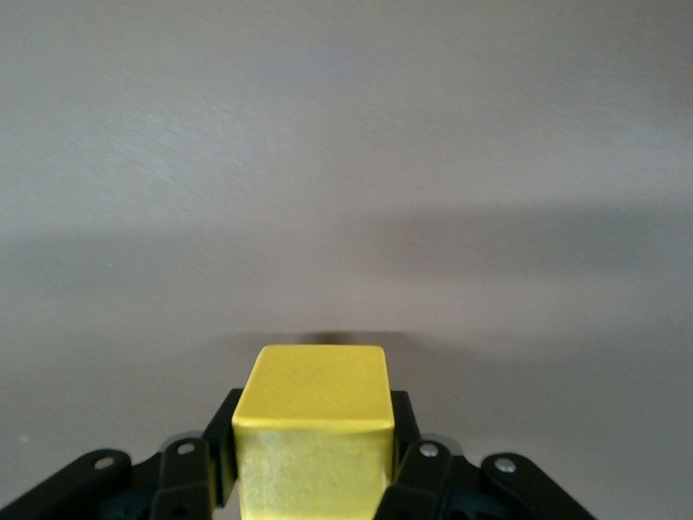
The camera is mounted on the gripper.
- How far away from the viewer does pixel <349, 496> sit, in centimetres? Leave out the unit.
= 12.7
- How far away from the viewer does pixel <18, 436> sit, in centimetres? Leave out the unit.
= 22.3
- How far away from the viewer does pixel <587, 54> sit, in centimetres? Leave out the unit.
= 16.9
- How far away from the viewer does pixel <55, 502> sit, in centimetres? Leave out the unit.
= 9.4
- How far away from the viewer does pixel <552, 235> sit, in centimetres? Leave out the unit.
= 18.3
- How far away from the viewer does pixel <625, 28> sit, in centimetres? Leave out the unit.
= 16.7
